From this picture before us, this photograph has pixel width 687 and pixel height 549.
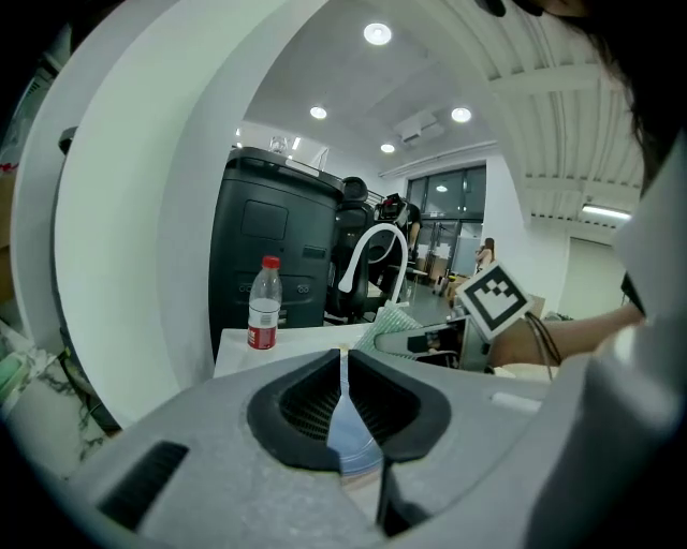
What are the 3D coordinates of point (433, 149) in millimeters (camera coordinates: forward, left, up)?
(4422, -3091, 4275)

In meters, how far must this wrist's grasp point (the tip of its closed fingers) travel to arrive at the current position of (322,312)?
0.730

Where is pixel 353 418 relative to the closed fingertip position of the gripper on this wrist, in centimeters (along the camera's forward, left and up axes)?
(12.7, -0.9, -21.6)

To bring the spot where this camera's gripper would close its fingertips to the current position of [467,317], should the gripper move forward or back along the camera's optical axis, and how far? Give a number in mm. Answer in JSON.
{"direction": "forward", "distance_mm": 34}

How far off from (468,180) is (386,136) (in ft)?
10.437

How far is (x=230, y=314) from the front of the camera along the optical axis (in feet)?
1.714

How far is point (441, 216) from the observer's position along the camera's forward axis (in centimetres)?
516.0

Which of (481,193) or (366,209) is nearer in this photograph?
(366,209)

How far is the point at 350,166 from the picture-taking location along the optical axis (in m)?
5.689

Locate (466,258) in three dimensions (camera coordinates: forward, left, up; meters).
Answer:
(4.429, -3.876, 0.417)

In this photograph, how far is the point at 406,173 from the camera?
5.912 meters

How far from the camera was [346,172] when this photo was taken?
565.7 centimetres

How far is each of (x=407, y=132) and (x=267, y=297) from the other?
6.305 m

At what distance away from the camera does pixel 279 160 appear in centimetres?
45.2

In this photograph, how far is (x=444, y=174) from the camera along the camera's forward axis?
4973mm

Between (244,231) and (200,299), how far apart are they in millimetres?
297

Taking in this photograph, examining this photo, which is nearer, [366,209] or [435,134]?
[366,209]

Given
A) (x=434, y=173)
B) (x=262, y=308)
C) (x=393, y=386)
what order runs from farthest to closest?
1. (x=434, y=173)
2. (x=262, y=308)
3. (x=393, y=386)

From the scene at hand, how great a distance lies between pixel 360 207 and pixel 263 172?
525 mm

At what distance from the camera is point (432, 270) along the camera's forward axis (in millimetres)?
5266

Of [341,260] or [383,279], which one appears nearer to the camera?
[341,260]

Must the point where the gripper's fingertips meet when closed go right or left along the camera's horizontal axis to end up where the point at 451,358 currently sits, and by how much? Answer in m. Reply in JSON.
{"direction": "right", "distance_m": 0.115}

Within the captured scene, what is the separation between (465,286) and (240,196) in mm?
639

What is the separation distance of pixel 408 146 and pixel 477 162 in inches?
97.56

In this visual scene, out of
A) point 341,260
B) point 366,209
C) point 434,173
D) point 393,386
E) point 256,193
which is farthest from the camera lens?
point 434,173

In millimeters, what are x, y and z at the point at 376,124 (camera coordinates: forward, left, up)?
(4109, -1033, 4761)

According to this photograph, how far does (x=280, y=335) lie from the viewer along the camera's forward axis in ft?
1.295
